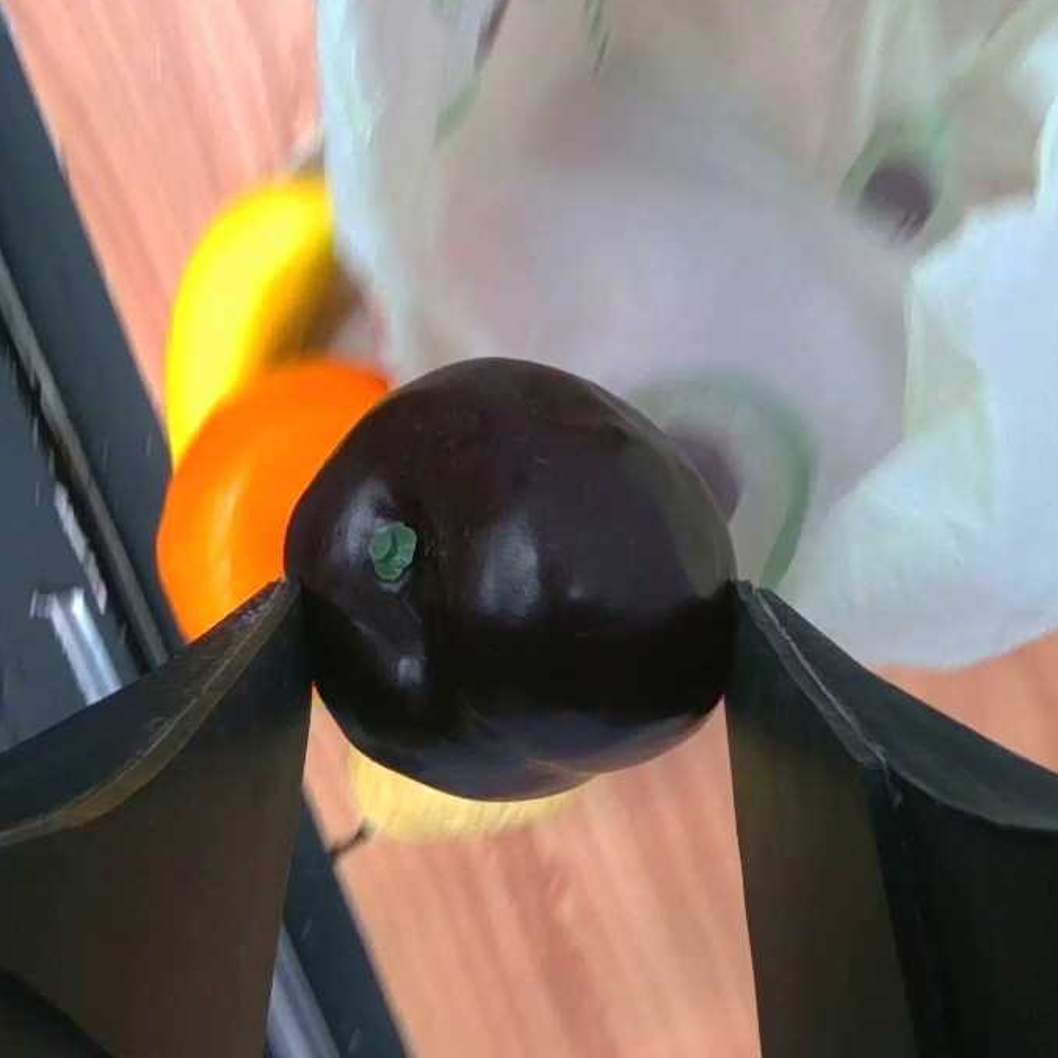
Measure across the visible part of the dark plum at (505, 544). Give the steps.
Real span ~ 5.9 cm
Edges: (458, 364), (569, 789)
Span in the image = sqrt((569 - 458)**2 + (789 - 364)**2) = 439 px
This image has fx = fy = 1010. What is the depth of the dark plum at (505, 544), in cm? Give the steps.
Depth = focal length * real span / span in the image = 1010 * 5.9 / 439 = 13.6 cm
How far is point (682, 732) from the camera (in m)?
0.137
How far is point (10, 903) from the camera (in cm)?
5.7
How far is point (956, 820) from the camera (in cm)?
6.2
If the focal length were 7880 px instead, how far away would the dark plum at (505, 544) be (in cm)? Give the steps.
Depth = focal length * real span / span in the image = 7880 * 5.9 / 439 = 105.9 cm
